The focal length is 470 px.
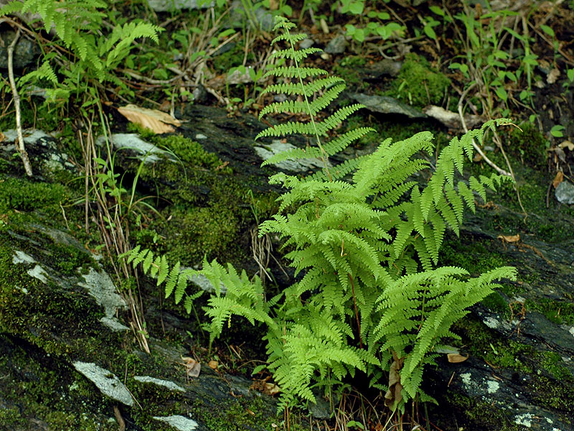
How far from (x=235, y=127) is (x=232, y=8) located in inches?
73.1

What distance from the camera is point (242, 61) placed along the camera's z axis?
17.5 ft

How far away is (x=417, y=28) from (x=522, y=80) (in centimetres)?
132

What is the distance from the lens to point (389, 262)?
3.42 meters

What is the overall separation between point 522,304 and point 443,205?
1003 millimetres

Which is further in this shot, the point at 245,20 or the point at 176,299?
the point at 245,20

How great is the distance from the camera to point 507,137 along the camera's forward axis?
4.79 m

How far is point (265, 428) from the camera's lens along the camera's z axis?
3318mm

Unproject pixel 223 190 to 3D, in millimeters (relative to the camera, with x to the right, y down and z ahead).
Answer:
(-598, -233, 4414)

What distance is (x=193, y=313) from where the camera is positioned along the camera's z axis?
393 cm

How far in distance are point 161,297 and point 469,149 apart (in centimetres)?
266

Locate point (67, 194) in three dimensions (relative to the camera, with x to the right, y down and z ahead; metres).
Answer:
(-1.97, -0.19, 4.21)

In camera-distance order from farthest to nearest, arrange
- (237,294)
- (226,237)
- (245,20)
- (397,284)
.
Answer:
1. (245,20)
2. (226,237)
3. (237,294)
4. (397,284)

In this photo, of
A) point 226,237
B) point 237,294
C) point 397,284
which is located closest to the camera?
point 397,284

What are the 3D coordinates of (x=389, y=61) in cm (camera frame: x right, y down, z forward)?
(115, -173, 527)

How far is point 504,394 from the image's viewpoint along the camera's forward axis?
3287 mm

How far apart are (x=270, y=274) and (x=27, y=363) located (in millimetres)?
1920

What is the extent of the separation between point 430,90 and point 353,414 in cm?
337

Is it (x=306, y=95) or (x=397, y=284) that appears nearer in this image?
(x=397, y=284)

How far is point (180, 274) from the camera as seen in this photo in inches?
148

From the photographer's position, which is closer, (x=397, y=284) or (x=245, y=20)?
(x=397, y=284)

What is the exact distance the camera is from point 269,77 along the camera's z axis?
5.13 metres

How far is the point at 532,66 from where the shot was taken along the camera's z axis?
5125mm
